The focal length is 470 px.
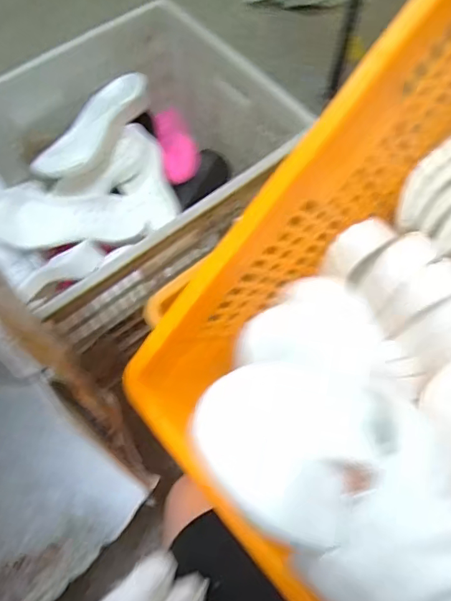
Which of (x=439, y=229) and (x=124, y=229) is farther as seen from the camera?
(x=124, y=229)

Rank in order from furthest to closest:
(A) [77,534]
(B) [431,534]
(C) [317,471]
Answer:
(A) [77,534] → (C) [317,471] → (B) [431,534]

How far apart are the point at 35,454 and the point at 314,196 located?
1.458 feet

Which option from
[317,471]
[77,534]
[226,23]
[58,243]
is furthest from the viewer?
[226,23]

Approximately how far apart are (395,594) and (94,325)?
62.8cm

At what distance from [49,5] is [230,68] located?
109.9cm

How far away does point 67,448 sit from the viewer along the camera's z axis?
57.1 cm

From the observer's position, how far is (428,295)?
22.91 inches

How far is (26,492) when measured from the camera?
557mm

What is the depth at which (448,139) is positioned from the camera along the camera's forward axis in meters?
0.622

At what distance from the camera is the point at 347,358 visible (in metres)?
0.405

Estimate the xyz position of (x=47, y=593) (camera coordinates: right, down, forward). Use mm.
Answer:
(-192, 316, 510)

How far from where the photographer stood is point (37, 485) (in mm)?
560

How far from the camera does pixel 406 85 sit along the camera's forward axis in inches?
17.72

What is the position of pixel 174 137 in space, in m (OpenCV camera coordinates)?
(-0.113, -0.360, 1.042)

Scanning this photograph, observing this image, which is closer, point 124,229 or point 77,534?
point 77,534

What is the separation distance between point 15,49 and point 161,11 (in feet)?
2.420

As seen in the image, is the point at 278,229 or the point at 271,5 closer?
the point at 278,229

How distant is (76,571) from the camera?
1.684ft

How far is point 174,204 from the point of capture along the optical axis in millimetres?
954

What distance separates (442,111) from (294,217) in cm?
24.7

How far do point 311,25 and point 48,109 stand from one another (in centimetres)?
103.0

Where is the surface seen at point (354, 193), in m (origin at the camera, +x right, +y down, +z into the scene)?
(0.152, -0.126, 0.559)
